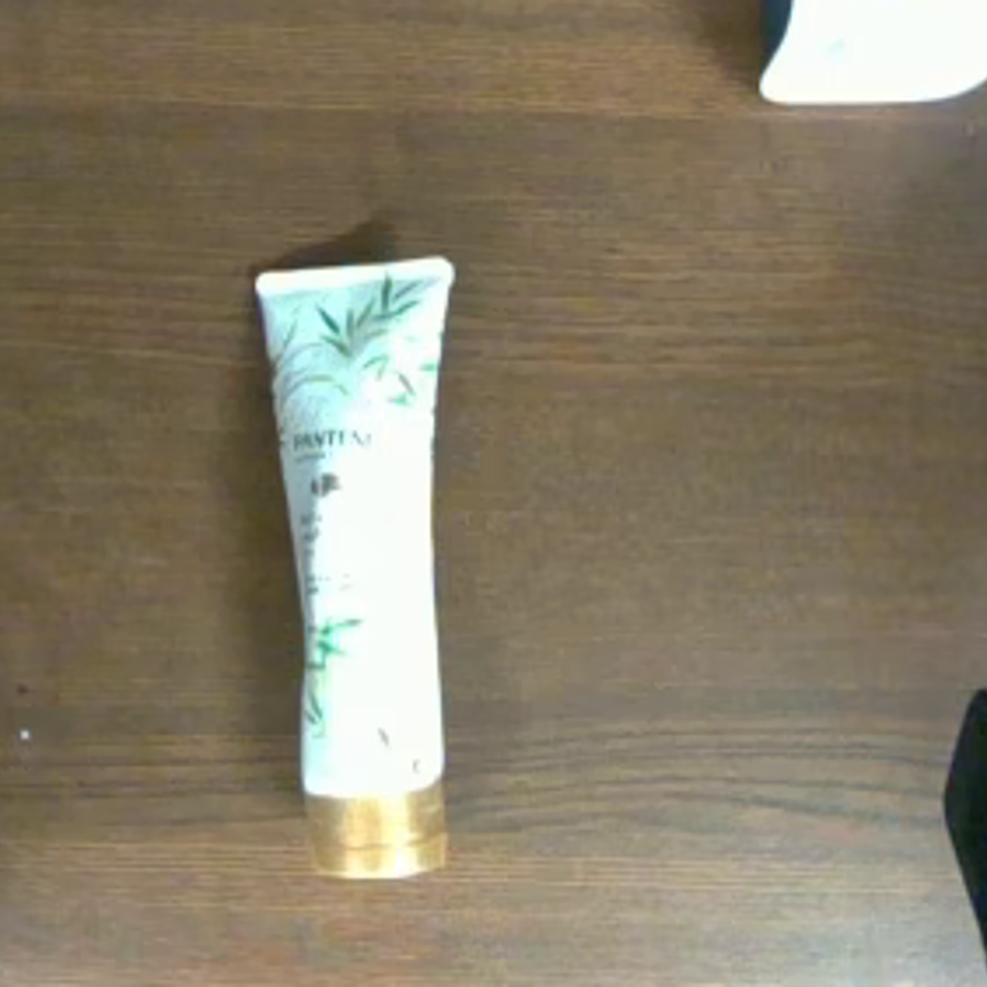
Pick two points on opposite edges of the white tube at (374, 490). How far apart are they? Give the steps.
Real size ≈ 21.0 cm
Edge pixels: (354, 269), (409, 872)
Apparent size = √((409 − 354)² + (872 − 269)²) = 606 px
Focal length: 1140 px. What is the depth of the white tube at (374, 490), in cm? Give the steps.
Depth = focal length × real size ÷ apparent size = 1140 × 21.0 ÷ 606 = 39.5 cm
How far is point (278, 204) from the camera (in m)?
0.447
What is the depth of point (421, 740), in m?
0.385
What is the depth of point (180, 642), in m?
0.425
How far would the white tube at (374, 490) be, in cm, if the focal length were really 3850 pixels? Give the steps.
Depth = focal length × real size ÷ apparent size = 3850 × 21.0 ÷ 606 = 133.4 cm
